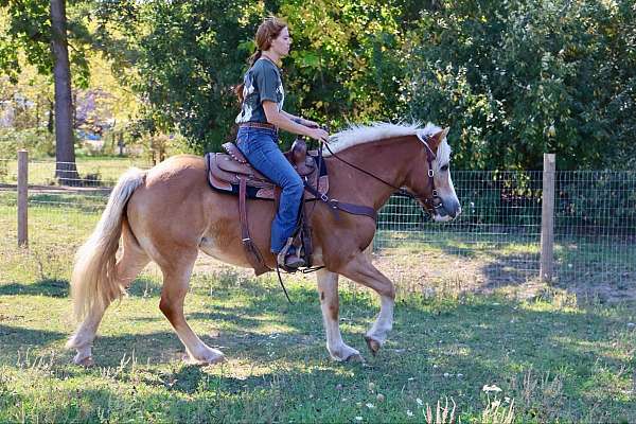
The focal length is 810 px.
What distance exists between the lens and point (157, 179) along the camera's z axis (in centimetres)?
692

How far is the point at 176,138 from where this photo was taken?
2800cm

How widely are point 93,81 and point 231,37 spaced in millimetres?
19523

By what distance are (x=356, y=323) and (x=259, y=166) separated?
2821mm

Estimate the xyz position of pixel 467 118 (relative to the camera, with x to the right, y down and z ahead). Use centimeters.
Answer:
(272, -170, 1473)

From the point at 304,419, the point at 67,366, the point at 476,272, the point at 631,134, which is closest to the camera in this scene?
the point at 304,419

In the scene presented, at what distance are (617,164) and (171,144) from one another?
1912cm

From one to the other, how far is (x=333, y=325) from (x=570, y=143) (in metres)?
8.66

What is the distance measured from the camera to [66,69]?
998 inches

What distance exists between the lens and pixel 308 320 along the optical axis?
30.0 feet

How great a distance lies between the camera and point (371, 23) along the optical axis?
717 inches

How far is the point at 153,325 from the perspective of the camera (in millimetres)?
8688

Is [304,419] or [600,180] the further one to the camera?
[600,180]

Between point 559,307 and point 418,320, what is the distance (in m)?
2.06

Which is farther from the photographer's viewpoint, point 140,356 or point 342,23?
point 342,23

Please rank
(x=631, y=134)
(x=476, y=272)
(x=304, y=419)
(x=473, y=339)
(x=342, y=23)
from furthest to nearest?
(x=342, y=23) > (x=631, y=134) > (x=476, y=272) > (x=473, y=339) > (x=304, y=419)

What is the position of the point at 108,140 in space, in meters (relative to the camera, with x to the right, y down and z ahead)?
(-12.08, -4.13, 46.81)

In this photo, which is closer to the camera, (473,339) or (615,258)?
(473,339)

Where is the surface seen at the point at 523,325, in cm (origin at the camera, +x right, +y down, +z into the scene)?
(228, 127, 901)

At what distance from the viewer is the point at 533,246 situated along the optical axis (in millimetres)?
13352

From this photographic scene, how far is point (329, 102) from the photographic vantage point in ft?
63.6

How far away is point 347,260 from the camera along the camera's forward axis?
22.8 ft

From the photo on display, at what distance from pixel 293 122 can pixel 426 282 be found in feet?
18.0
